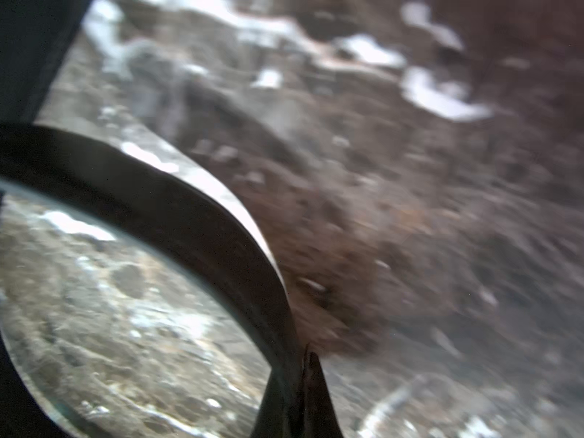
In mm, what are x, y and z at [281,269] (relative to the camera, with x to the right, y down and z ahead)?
(-4, 18, 90)

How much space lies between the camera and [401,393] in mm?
97

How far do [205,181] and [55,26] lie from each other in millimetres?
63

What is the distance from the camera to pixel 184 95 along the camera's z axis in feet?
0.257

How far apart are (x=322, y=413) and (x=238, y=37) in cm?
9.8

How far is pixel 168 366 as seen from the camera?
0.379ft

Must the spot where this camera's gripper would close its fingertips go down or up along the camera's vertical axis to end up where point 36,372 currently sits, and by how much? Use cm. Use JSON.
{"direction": "down", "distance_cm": 2.8}

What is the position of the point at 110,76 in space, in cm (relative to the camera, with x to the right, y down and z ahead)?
(-5.9, -4.3, 8.1)

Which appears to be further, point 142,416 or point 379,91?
point 142,416

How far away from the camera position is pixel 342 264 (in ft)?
0.280

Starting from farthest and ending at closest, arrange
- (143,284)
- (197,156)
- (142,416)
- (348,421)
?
(142,416) > (143,284) > (197,156) > (348,421)

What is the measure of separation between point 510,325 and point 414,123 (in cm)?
7.1

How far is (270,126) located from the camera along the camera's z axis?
76 mm

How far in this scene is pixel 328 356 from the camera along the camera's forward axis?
9.7cm

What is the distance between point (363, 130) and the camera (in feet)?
0.237

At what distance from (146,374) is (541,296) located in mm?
164

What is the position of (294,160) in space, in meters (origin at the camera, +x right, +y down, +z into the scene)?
(0.001, -0.017, 0.078)

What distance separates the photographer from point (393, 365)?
9.4 cm

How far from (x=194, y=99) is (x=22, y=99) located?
6.5 centimetres

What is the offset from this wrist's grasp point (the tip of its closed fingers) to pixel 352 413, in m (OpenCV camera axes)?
(0.025, 0.025, 0.010)

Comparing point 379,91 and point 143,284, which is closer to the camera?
point 379,91

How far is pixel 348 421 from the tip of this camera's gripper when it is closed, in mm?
35

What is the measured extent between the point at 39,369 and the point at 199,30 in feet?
0.598

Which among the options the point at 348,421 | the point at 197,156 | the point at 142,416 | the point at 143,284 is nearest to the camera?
the point at 348,421

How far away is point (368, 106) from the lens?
0.070 m

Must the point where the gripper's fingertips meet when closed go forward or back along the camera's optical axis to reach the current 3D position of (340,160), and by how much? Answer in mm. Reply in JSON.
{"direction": "back", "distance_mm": 19}
